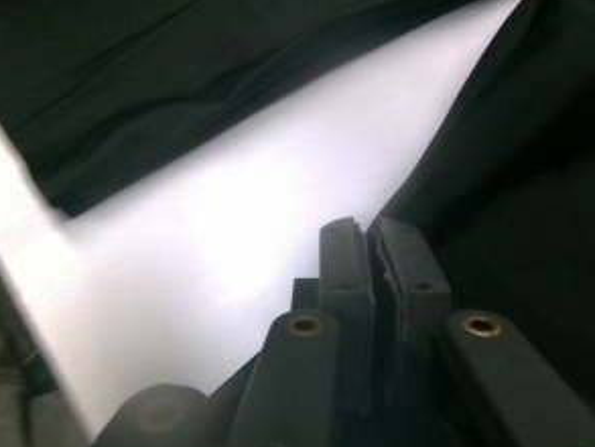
(1) Where along the depth axis is the spot at pixel (191,70), counting from the camera? Roughly is fine. Write numbers in words.
Solution: sixteen centimetres
(2) How long would a straight line from the spot at pixel (250,185) to the spot at pixel (191,70) be? Roughly is fine. Write numbers in words.
Solution: five centimetres
(3) I'm trying to tell which is farther from the camera, the spot at pixel (374,183) or the spot at pixel (216,61).
Solution: the spot at pixel (216,61)
(4) Would you say the spot at pixel (254,303) or the spot at pixel (200,82) is farther from the camera?
Solution: the spot at pixel (200,82)
(5) camera to the spot at pixel (366,90) distance pls
Roughly is fine. Write numbers in words.
Solution: fourteen centimetres
(6) What is the distance between the camera and the spot at pixel (250,185)? Roughly is fine. Write numbers in words.
Solution: fourteen centimetres
